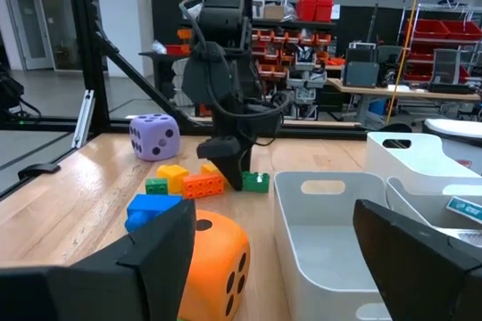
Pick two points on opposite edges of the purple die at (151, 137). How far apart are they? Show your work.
True size ≈ 9.6 cm
Opposite edges: (130, 137), (179, 137)
Size in the image = 179 - 130 = 49 px
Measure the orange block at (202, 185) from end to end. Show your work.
True size ≈ 6.4 cm
Opposite edges: (183, 188), (223, 183)
Size in the image = √((223 - 183)² + (188 - 183)²) = 40 px
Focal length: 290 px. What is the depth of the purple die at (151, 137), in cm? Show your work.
Depth = focal length × true size / size in the image = 290 × 9.6 / 49 = 56.8 cm
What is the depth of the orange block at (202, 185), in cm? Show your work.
Depth = focal length × true size / size in the image = 290 × 6.4 / 40 = 46.4 cm
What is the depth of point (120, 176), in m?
0.50
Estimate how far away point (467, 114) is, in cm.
337.6
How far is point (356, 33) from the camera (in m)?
4.55
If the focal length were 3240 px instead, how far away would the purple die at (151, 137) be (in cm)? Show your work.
Depth = focal length × true size / size in the image = 3240 × 9.6 / 49 = 634.8 cm
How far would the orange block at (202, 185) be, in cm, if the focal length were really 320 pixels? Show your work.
Depth = focal length × true size / size in the image = 320 × 6.4 / 40 = 51.2 cm
